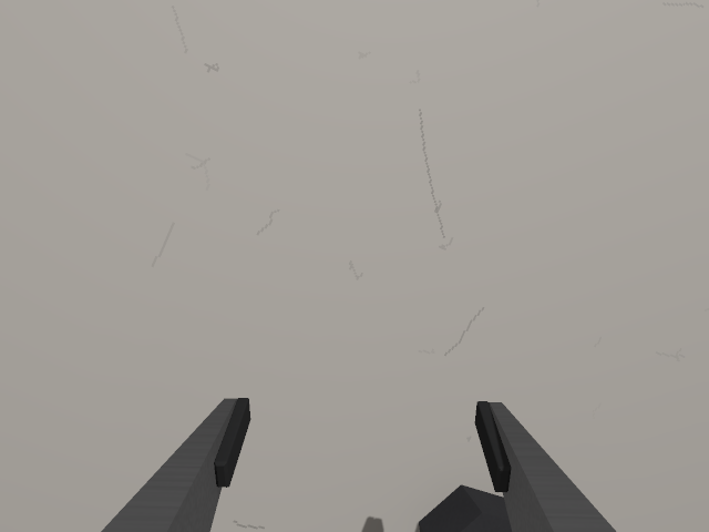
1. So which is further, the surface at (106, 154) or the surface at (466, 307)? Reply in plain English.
The surface at (466, 307), I'd say.
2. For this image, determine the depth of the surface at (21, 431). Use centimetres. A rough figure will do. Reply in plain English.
Close to 12 cm.
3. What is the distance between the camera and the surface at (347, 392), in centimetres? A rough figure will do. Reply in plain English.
Approximately 13 cm.
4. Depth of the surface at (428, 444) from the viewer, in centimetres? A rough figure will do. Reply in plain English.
That's 14 cm.
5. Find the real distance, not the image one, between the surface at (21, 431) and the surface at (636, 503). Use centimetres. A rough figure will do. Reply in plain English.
Best guess: 16 cm.
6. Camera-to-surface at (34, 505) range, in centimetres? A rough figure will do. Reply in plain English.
Estimated at 12 cm.
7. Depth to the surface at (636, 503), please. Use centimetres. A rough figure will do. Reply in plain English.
That's 16 cm.
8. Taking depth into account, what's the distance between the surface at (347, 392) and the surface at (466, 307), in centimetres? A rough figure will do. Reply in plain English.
Looks like 4 cm.
